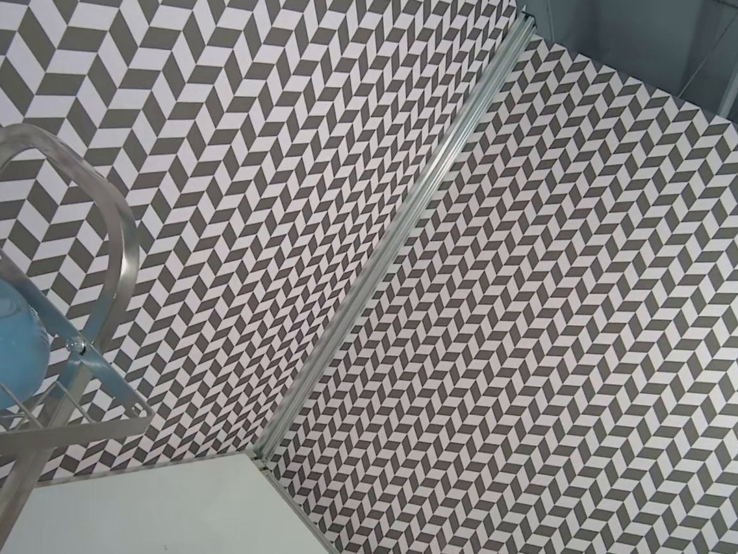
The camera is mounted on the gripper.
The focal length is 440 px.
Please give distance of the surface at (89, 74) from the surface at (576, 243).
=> 68.7cm
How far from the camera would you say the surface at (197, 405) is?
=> 72.7cm
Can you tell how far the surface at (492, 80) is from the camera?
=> 83.0cm
